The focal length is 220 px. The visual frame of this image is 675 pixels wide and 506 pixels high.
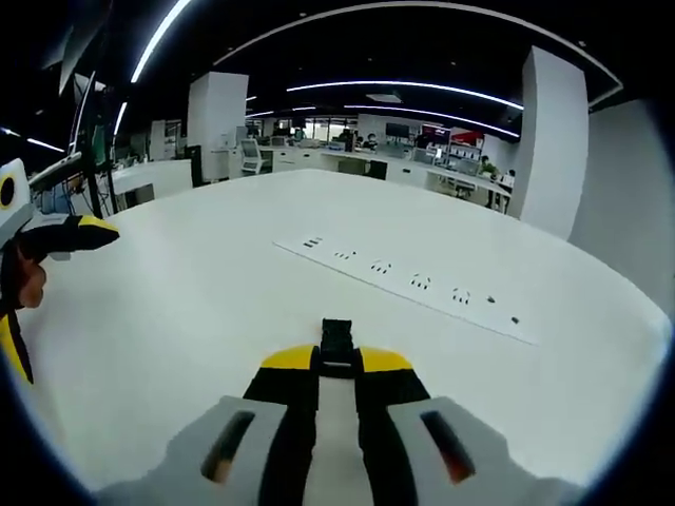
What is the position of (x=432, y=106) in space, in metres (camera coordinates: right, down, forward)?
(2.263, -3.420, 4.013)

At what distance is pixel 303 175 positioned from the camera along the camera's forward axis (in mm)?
711

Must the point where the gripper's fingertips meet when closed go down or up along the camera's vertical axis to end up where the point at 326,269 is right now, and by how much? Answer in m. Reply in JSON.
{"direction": "up", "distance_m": 0.038}

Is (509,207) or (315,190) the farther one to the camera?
(509,207)

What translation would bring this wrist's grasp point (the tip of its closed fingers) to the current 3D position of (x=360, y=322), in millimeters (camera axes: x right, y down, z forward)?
(6, -3, 31)

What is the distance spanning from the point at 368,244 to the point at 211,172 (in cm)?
486.8

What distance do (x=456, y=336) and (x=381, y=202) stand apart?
1.196 ft

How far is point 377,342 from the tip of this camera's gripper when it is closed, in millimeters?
22

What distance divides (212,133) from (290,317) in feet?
16.363

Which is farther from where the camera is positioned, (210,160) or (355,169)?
(210,160)

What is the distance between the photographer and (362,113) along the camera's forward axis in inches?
178.04

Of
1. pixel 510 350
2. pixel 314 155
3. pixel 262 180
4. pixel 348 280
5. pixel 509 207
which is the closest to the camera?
pixel 510 350

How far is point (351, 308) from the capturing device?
17.3 centimetres

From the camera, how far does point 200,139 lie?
358.9 cm

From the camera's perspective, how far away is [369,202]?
451mm

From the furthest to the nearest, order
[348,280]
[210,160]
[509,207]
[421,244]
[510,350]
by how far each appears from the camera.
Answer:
[210,160], [509,207], [421,244], [348,280], [510,350]

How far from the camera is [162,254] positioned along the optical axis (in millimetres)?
216

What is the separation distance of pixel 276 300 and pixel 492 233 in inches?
16.79

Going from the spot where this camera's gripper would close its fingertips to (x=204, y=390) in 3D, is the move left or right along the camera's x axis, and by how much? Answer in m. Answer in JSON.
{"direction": "left", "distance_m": 0.090}

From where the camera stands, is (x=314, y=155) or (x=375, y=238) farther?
(x=314, y=155)

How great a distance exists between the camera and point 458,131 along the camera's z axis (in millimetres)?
4131

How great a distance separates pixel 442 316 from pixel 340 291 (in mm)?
92

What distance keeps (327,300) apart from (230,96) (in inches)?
209.59

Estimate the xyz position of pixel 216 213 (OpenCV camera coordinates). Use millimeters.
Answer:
(-215, -70, 351)

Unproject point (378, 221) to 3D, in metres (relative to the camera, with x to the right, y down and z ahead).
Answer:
(0.067, -0.049, 0.350)

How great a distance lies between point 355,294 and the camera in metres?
0.189

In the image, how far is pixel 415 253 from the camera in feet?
0.867
